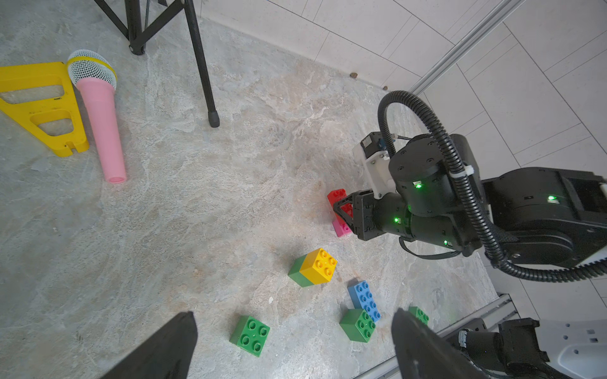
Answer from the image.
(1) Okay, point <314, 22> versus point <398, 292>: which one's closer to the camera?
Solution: Point <398, 292>.
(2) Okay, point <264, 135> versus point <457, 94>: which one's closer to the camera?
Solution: Point <264, 135>.
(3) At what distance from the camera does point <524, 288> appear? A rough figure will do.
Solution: 58 cm.
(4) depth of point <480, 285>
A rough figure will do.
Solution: 58 cm.
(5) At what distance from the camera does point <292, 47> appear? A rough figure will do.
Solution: 61 cm.
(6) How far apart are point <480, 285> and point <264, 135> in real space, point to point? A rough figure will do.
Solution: 68 cm.
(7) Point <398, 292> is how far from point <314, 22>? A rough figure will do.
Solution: 65 cm.
